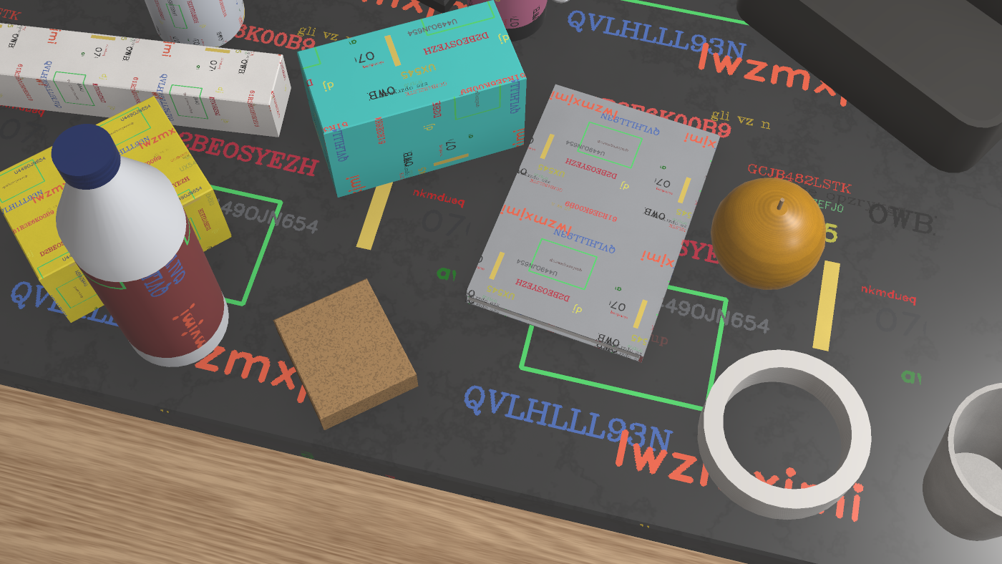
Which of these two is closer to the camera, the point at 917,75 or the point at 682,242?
the point at 682,242

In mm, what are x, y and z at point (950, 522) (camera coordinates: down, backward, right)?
(139, -702, 259)

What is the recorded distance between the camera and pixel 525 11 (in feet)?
2.77

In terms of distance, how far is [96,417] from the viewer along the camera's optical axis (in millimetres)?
1745

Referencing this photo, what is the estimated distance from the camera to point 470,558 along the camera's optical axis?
166.0cm

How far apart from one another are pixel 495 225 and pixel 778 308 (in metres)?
0.19

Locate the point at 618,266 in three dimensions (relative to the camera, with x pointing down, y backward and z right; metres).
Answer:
(-0.010, -0.781, 0.075)

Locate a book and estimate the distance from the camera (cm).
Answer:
(594, 222), 79.5 cm

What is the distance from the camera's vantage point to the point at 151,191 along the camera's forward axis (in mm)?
632

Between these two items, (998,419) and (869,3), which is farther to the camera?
(869,3)

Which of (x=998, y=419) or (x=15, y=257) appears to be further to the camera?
(x=15, y=257)

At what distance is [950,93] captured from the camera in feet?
2.79

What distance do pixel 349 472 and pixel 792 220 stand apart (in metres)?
1.09

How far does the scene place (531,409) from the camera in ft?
2.46

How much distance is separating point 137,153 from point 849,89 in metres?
0.48

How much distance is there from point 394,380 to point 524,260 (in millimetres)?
119

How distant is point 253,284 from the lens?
0.79m

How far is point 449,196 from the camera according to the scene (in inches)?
32.11
